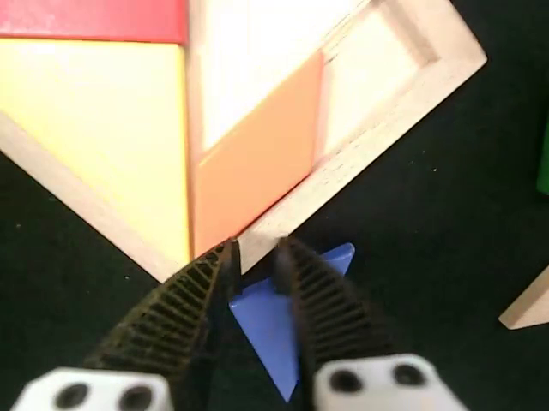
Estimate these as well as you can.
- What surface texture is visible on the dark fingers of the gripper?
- Rows of parallel ridges
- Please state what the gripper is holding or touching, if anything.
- The gripper's fingers are positioned at a blue triangular piece, although it is not clear whether they grip it firmly.
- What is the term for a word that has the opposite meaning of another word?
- Such a word is called an antonym.
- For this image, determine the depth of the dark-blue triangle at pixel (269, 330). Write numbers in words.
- fourteen centimetres
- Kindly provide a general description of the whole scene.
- A light wooden frame containing red, yellow and orange pieces rests on a black surface. Two dark gripper fingers extend from the bottom of the view towards a blue triangular piece lying outside the frame. Part of a green object and a piece of light wood are visible at the right edge.
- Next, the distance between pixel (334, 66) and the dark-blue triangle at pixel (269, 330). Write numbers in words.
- nine centimetres
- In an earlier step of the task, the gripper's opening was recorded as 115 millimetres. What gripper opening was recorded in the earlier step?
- 115 millimetres
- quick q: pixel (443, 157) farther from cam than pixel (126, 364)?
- yes
